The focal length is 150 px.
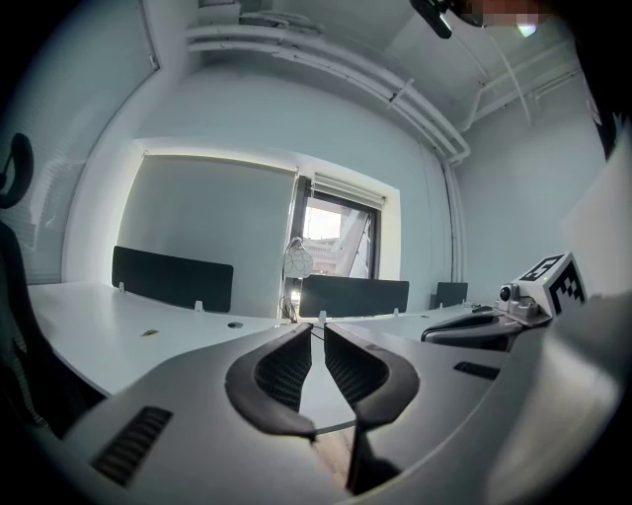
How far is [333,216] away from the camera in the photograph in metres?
1.309

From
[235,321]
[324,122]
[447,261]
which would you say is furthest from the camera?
[447,261]

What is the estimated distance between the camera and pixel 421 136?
128.7 cm

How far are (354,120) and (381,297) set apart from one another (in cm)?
143.1

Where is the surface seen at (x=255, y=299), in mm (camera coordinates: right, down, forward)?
(-355, 280, 839)

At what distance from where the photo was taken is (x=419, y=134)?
1.271 m

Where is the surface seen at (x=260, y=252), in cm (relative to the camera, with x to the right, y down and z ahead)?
(-32.7, -0.5, 86.9)

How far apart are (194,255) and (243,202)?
43.8 centimetres

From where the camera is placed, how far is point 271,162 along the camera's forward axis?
0.903 meters

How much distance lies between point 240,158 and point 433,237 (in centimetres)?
176.7

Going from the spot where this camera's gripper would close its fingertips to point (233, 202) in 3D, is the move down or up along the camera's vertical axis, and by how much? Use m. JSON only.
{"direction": "up", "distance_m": 0.364}

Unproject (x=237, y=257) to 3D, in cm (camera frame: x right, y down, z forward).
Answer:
(-45.3, 3.0, 82.3)

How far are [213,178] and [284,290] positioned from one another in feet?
2.894

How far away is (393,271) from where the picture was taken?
3.539 feet

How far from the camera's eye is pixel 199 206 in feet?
2.484

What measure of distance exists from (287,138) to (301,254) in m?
0.802

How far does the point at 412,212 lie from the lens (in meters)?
1.124

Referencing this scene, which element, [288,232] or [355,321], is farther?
[288,232]

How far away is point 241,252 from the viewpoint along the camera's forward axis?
0.832 meters

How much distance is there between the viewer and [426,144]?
4.481ft

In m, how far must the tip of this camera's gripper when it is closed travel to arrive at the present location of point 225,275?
0.688

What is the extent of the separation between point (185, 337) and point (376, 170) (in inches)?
57.60

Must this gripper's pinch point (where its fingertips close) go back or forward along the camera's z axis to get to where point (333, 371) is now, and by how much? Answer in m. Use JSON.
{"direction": "back", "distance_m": 0.021}

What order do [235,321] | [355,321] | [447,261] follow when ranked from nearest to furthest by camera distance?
[235,321] → [355,321] → [447,261]

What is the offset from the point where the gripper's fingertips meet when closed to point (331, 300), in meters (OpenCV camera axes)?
(0.083, 0.204, 0.672)

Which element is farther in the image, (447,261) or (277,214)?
(447,261)

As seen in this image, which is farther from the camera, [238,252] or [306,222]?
[306,222]
